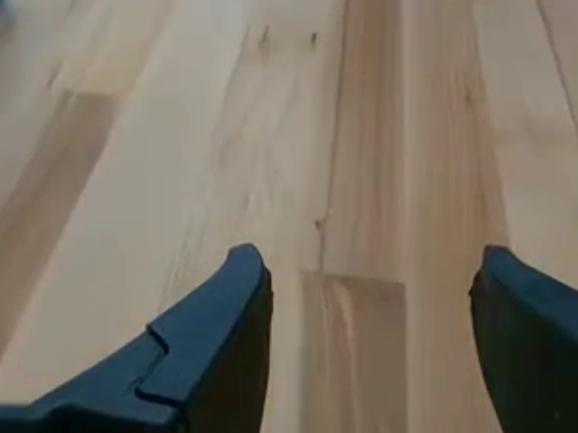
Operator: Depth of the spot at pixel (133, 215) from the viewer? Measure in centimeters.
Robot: Depth: 24.6 centimeters.
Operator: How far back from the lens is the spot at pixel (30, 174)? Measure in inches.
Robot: About 10.0 inches.
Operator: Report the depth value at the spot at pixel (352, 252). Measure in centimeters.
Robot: It's roughly 24.3 centimeters from the lens.
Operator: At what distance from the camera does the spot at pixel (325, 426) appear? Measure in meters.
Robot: Looks like 0.200 meters.
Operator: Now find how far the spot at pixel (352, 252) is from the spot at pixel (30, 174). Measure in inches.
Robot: Just about 5.2 inches.
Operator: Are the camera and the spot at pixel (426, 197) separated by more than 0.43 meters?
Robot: no
